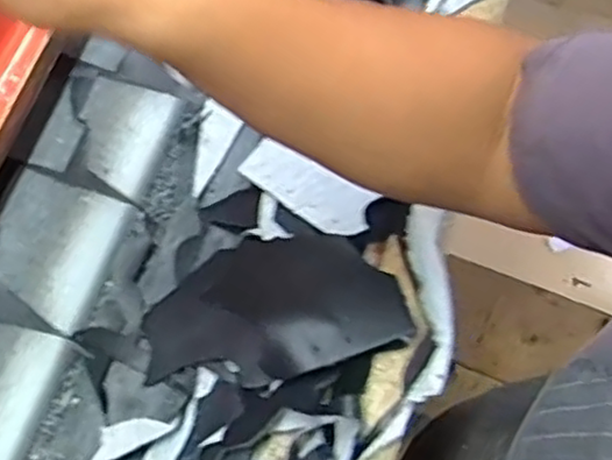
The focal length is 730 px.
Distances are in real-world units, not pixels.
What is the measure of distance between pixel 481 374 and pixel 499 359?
0.152 feet

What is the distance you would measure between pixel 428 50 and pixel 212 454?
285 mm

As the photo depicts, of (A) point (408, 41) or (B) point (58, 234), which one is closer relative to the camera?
(A) point (408, 41)

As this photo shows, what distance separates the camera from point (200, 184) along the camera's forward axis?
1.884ft

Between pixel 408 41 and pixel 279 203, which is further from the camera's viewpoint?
pixel 279 203

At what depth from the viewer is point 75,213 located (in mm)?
522

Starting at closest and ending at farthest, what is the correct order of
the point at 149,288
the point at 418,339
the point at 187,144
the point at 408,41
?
the point at 408,41 < the point at 418,339 < the point at 149,288 < the point at 187,144

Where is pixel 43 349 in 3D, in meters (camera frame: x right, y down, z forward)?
(-0.178, 0.082, 0.484)

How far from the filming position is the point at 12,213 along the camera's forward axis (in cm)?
51.8

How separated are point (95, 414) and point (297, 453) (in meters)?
0.143

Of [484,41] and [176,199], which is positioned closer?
[484,41]

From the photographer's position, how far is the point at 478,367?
140.8 cm

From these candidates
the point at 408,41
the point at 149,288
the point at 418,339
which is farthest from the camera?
the point at 149,288

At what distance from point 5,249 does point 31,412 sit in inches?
4.62

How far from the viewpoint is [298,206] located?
21.01 inches

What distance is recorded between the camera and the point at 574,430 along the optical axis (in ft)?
0.970

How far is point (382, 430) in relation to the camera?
0.453 metres

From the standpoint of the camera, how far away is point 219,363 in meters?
0.507

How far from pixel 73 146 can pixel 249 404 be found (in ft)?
0.771

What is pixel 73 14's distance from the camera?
12.64 inches

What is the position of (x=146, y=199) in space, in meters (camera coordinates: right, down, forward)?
(-0.127, -0.024, 0.574)

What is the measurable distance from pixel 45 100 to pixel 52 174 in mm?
134

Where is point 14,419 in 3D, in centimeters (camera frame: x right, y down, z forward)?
(-19.2, 12.5, 46.7)
